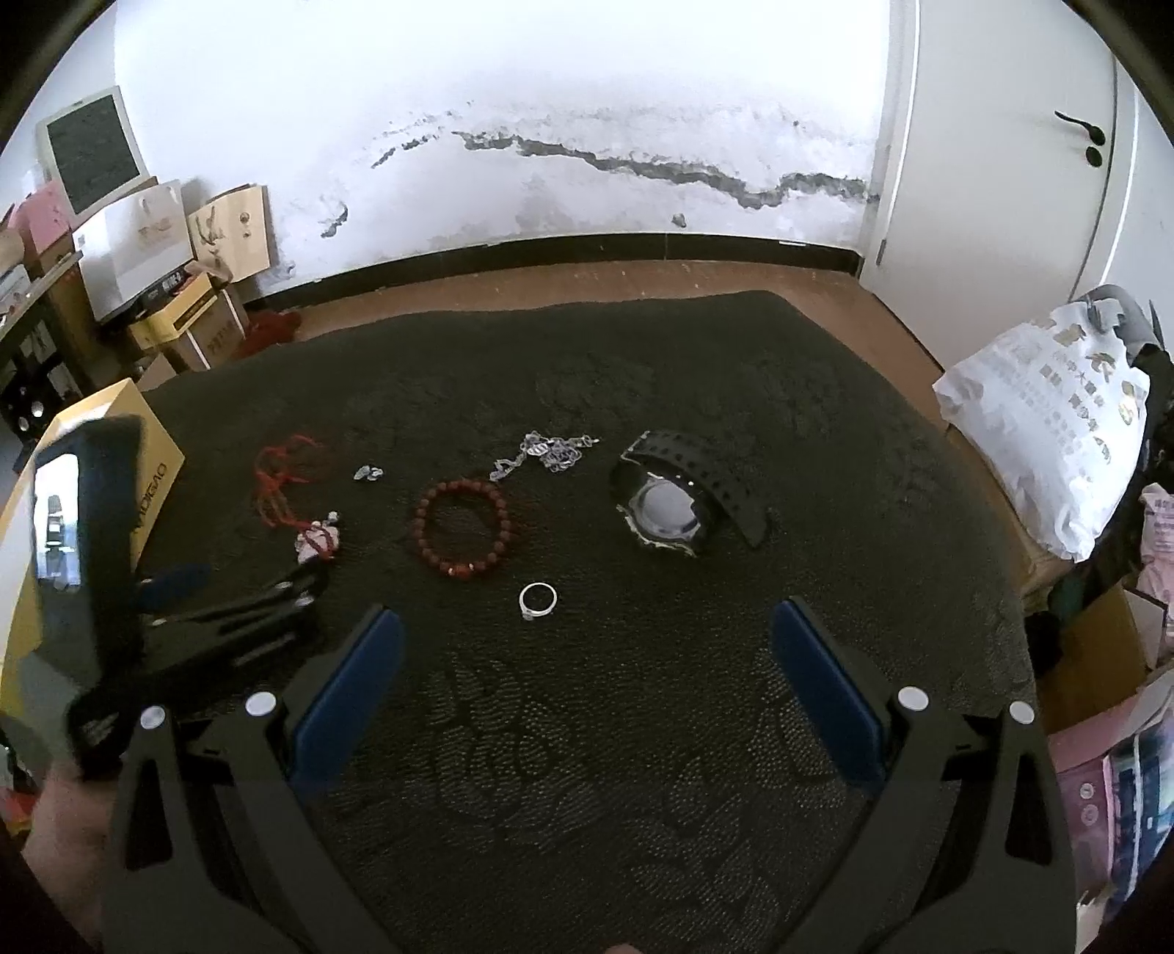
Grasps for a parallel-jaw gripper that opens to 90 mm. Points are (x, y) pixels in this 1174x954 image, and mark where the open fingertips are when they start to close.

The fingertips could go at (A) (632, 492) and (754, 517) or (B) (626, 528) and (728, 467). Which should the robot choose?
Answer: B

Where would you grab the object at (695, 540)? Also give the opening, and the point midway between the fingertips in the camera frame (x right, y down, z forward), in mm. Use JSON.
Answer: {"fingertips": [[599, 484], [770, 517]], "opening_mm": 90, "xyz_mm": [48, 10, 224]}

